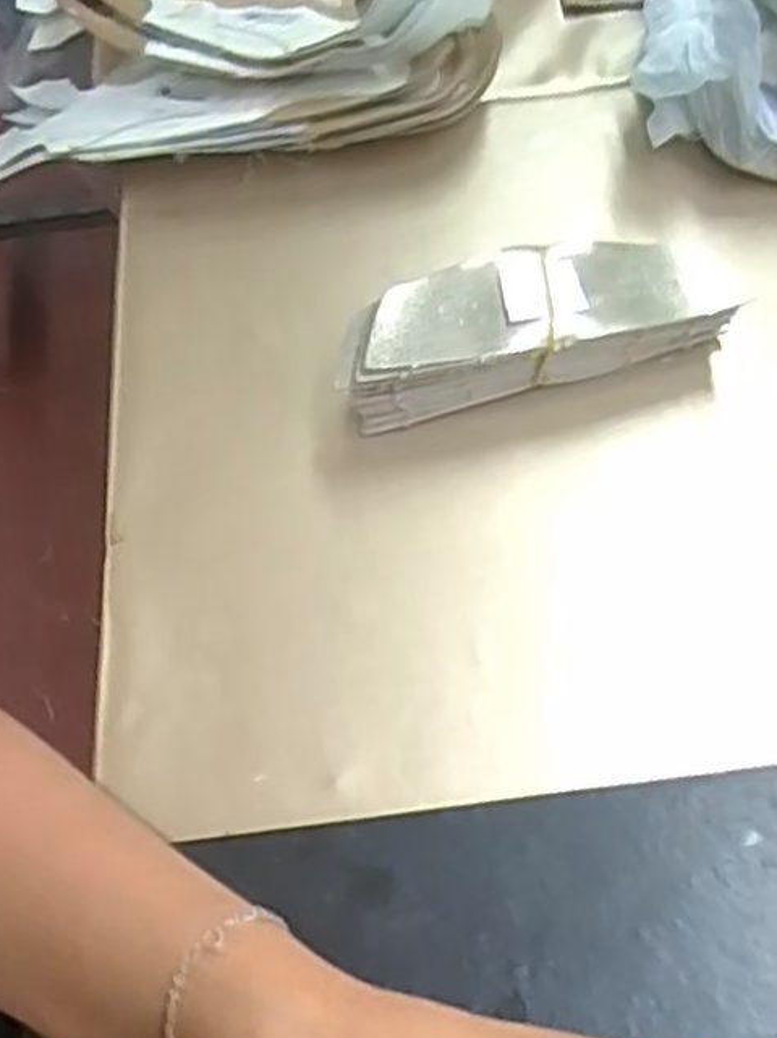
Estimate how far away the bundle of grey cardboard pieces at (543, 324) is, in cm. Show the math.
Opposite edges: (348, 403), (738, 303)
Actual span ≈ 18.0 cm
Span in the image = √((738 − 348)² + (403 − 303)²) = 403 px
Focal length ≈ 1070 px
Distance = focal length × actual span / span in the image = 1070 × 18.0 / 403 = 47.8 cm
